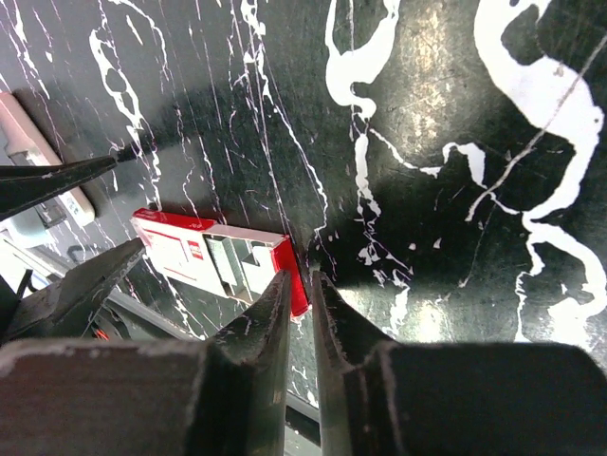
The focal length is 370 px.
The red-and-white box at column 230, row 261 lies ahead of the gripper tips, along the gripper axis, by 1.7 centimeters.
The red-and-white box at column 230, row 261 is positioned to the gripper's left.
